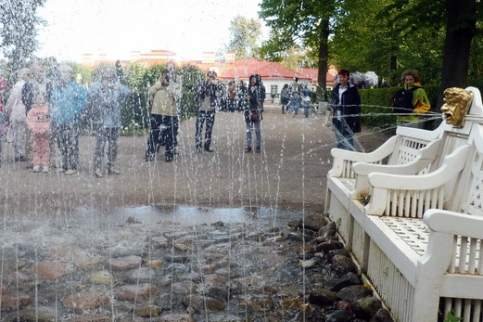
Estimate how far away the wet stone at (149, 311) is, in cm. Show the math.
Opposite edges: (135, 312), (163, 310)
Physical span ≈ 18.6 cm
Span in the image = √((163 - 135)² + (312 - 310)²) = 28 px
Focal length ≈ 550 px
Distance = focal length × physical span / span in the image = 550 × 18.6 / 28 = 365.4 cm
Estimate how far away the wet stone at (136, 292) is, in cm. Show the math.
Opposite edges: (115, 294), (157, 290)
Physical span ≈ 31.6 cm
Span in the image = √((157 - 115)² + (294 - 290)²) = 42 px
Distance = focal length × physical span / span in the image = 550 × 31.6 / 42 = 413.8 cm
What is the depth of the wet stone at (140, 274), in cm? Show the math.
Opposite edges: (128, 275), (155, 274)
Physical span ≈ 22.0 cm
Span in the image = √((155 - 128)² + (275 - 274)²) = 27 px
Distance = focal length × physical span / span in the image = 550 × 22.0 / 27 = 448.1 cm
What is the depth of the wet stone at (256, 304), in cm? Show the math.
Opposite edges: (242, 303), (274, 303)
Physical span ≈ 22.6 cm
Span in the image = 274 - 242 = 32 px
Distance = focal length × physical span / span in the image = 550 × 22.6 / 32 = 388.4 cm
